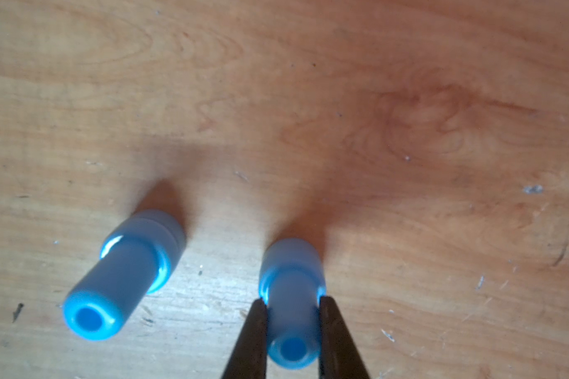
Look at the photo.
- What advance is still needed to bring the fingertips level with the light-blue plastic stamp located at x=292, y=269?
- 1.0 cm.
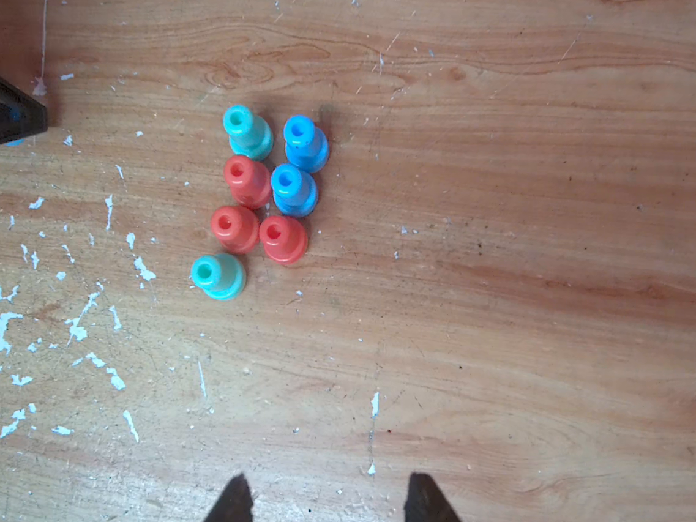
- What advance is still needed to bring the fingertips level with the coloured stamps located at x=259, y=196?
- 17.1 cm.
